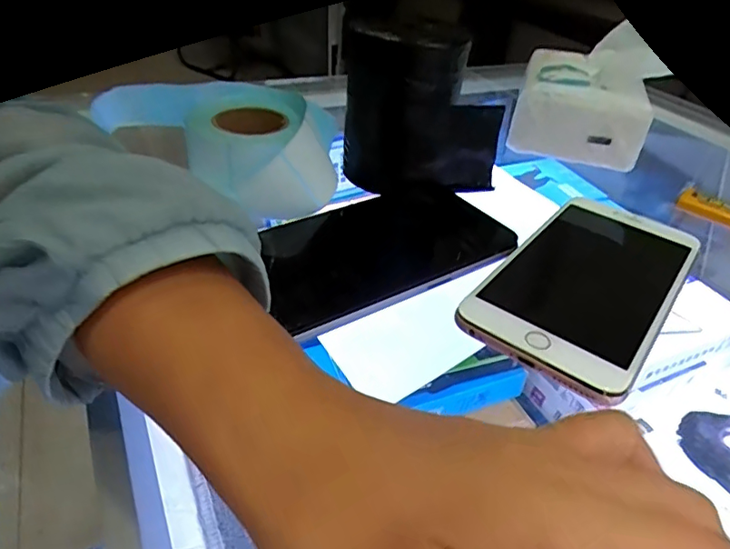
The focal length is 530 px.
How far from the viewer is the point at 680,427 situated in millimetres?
470

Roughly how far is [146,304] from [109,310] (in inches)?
0.43

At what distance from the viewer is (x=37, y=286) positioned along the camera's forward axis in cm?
14.4

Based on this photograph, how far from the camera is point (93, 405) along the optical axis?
0.628 feet

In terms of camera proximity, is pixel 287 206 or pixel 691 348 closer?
pixel 287 206

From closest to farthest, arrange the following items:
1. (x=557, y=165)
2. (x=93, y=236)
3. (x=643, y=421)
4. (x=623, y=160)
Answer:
(x=93, y=236) → (x=623, y=160) → (x=643, y=421) → (x=557, y=165)

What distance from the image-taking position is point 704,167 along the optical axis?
73.1 centimetres

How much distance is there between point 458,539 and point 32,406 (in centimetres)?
37.6

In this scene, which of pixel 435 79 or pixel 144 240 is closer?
pixel 144 240

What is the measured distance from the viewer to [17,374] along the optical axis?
0.176 meters

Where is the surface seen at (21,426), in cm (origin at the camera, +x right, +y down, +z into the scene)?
(-25.3, 11.2, 39.3)

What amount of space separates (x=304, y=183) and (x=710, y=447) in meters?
0.409

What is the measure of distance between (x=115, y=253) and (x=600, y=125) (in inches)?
13.51

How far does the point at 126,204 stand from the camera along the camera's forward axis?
15.5 centimetres

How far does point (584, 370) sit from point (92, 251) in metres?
0.400

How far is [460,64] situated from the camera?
12.26 inches

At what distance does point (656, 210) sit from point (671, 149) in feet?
0.275

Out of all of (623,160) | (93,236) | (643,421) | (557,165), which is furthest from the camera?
(557,165)

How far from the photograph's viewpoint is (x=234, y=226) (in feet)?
0.611

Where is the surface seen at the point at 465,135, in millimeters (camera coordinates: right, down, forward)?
(61, -85, 327)

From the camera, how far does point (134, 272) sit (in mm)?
154

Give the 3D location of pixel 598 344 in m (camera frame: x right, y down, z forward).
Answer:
(0.197, 0.058, 0.450)
